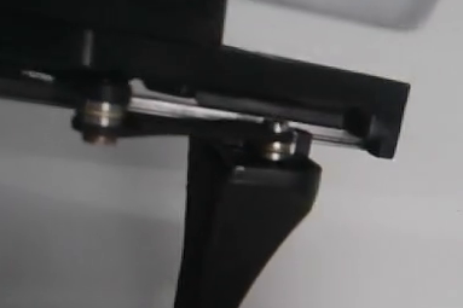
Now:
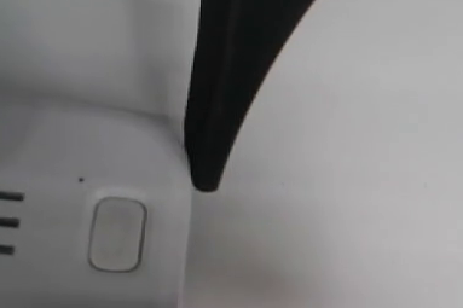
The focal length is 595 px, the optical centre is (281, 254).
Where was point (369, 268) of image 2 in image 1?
out of view
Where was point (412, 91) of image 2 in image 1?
[385, 290]
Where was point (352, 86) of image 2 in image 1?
[329, 289]
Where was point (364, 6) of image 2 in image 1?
[337, 216]
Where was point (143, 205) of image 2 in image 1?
out of view
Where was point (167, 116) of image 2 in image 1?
out of view
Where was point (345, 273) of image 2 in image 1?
out of view
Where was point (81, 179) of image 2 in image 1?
out of view
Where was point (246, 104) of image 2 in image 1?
out of view
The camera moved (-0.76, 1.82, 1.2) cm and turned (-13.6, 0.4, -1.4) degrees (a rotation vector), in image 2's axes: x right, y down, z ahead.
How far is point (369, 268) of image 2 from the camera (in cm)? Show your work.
In image 1: out of view, so can't triangulate
Estimated depth ≈ 18.2 cm
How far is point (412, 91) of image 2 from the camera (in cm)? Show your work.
In image 1: (385, 290)
Lens distortion: small
With the camera's turn undone = (385, 290) rotated by (13.6, -0.4, 1.4) degrees = (383, 150)
Parallax in y = 150 − 91 = 59 px
Pixels from centre = 150 − 254 = -104 px
Depth = (focal length × move down − pixels from centre × move ahead) / parallax = (595 × 1.82 − (-104) × 1.2) / 59 = (1082.9 − (-124.8)) / 59 = 1207.7 / 59 = 20.5 cm
